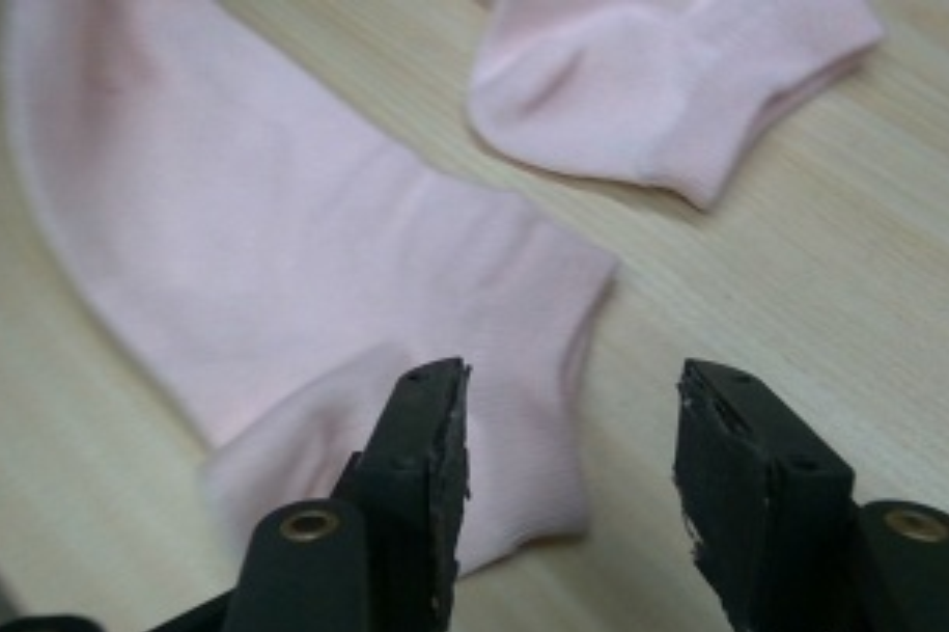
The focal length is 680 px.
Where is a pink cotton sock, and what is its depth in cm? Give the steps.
Location: (290, 266)
Edge pixels: (64, 258), (594, 309)
Apparent size = sqrt((594 - 64)^2 + (309 - 258)^2) = 532 px
Actual size: about 13.0 cm
Depth = focal length * actual size / apparent size = 680 * 13.0 / 532 = 16.6 cm
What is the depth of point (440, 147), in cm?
16.7
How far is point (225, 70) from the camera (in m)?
0.181
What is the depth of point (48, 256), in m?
0.166
